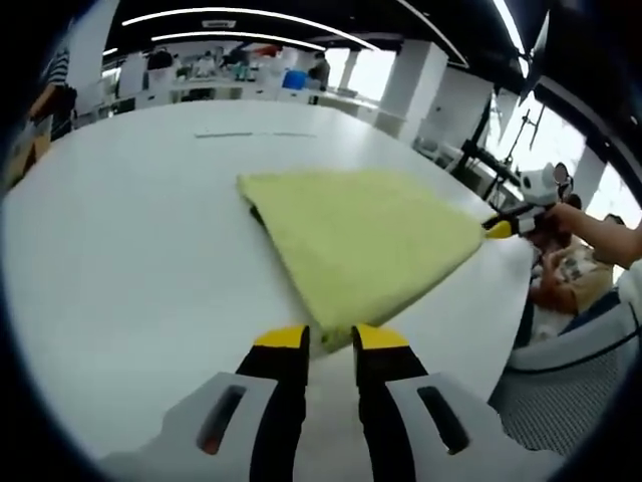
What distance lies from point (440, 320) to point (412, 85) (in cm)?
424.0

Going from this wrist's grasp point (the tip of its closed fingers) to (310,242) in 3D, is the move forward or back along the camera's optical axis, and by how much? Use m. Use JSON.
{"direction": "forward", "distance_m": 0.070}

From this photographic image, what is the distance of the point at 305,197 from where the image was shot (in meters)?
0.25

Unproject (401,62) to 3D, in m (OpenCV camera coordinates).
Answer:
(1.399, -3.415, 2.938)

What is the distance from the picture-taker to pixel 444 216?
0.33 metres

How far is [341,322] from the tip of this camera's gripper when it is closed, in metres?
0.02

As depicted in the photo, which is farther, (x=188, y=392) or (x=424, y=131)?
(x=424, y=131)

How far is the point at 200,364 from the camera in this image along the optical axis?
9.5cm

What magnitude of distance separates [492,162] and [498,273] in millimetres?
569

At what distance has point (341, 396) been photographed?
0.10m

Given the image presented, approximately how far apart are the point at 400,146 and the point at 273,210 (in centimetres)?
64.6

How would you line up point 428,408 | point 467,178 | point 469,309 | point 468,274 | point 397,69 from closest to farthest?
point 428,408 → point 469,309 → point 468,274 → point 467,178 → point 397,69

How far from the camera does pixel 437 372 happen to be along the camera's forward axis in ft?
0.41

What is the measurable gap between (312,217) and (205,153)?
0.778 feet

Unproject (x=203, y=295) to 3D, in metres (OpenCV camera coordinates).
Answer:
(-0.092, 0.042, 0.131)

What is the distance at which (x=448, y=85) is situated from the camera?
10.474ft

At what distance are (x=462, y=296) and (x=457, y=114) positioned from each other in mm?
4760

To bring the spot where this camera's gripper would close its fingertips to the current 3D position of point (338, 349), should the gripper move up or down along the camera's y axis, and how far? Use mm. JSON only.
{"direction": "down", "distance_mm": 24}

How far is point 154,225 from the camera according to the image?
16.1 centimetres

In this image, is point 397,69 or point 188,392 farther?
point 397,69

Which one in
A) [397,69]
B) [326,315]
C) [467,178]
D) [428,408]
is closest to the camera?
[428,408]

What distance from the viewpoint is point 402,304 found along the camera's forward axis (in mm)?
169

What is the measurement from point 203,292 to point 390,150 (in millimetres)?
616

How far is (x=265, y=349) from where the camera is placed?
81mm

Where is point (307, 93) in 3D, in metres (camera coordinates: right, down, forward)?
(-0.261, -1.663, 2.054)

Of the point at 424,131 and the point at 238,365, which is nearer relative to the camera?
the point at 238,365

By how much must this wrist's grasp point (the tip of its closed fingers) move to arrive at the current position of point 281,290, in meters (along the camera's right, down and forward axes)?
(-0.034, -0.011, 0.030)
